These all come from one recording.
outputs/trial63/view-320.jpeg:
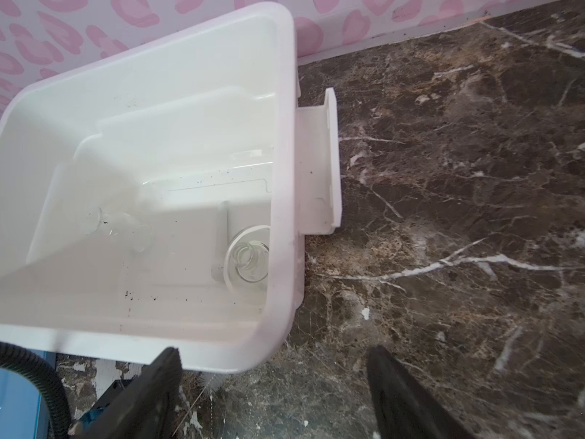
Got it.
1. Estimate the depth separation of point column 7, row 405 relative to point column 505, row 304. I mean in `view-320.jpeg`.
That's about 78 mm.
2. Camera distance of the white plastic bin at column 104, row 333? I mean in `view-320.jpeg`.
134 mm from the camera.
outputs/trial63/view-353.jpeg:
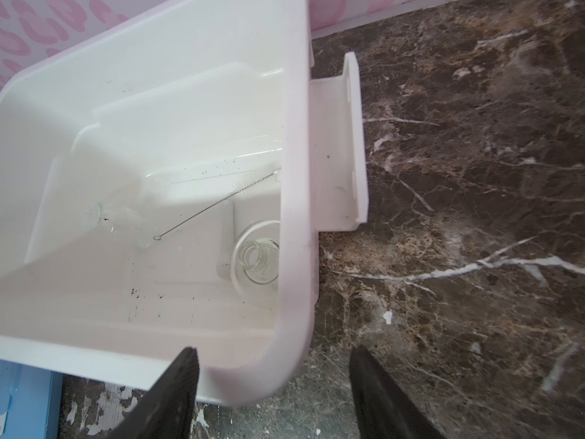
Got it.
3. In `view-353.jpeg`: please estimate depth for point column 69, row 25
It's 372 mm away.
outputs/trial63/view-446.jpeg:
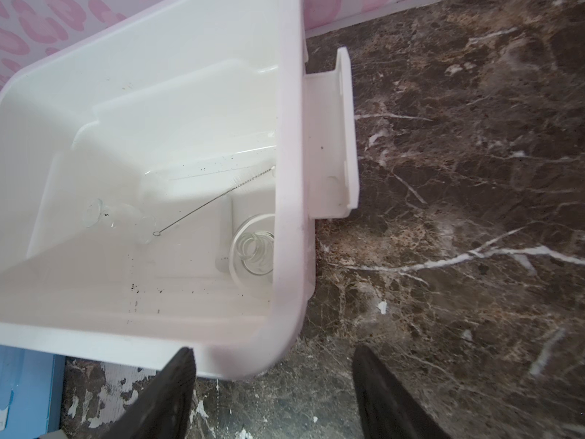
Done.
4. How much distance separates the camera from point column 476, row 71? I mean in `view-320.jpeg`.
It's roughly 319 mm from the lens.
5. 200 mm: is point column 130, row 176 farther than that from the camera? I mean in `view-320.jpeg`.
yes
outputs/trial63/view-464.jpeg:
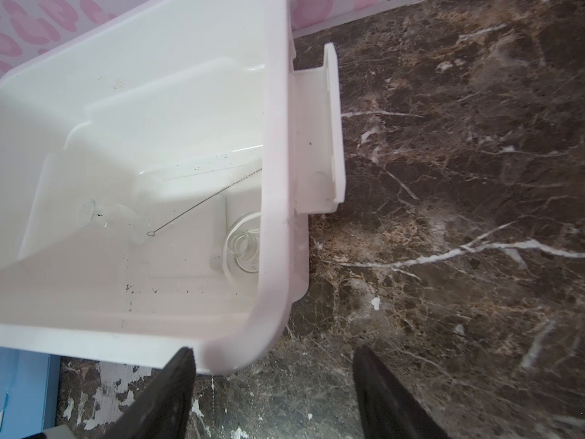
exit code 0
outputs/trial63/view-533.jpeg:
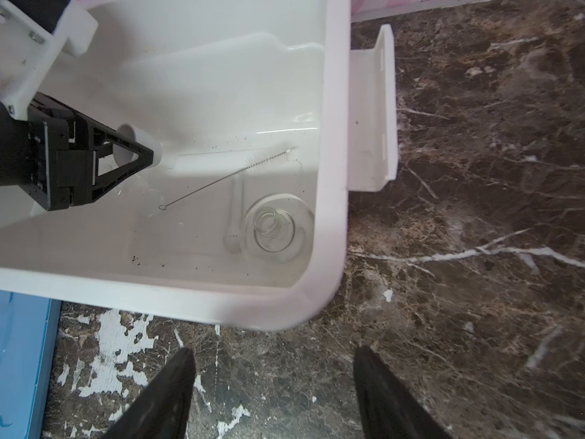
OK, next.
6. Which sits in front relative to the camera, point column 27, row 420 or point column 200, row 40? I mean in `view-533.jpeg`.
Should be point column 200, row 40.
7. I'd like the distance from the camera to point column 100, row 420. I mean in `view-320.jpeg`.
Estimated at 58 mm.
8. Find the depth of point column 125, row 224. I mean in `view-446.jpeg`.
The camera is 341 mm from point column 125, row 224.
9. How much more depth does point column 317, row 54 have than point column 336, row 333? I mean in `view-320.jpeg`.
It's 131 mm deeper.
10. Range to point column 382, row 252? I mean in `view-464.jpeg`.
Roughly 257 mm from the viewpoint.
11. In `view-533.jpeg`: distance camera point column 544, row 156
258 mm.
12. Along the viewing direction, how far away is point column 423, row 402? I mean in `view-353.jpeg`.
It's about 218 mm away.
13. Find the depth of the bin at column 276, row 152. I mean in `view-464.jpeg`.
It's about 116 mm away.
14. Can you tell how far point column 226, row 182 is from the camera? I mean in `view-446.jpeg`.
Approximately 330 mm.
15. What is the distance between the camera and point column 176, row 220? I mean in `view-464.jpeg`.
333 mm, roughly.
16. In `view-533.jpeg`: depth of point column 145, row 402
Point column 145, row 402 sits about 63 mm away.
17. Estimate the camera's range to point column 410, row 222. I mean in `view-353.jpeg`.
I'd estimate 257 mm.
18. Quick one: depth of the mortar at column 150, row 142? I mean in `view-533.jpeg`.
Its depth is about 253 mm.
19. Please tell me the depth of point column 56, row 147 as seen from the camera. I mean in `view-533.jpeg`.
The camera is 158 mm from point column 56, row 147.
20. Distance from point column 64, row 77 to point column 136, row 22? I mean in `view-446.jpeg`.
approx 113 mm
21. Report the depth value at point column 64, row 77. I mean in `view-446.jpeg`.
Depth: 227 mm.
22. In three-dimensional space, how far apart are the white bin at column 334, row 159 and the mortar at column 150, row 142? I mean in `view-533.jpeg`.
229 mm or so.
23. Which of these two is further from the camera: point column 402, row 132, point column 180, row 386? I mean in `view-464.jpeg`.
Farther: point column 402, row 132
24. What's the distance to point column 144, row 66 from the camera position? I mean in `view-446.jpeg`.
I'd estimate 220 mm.
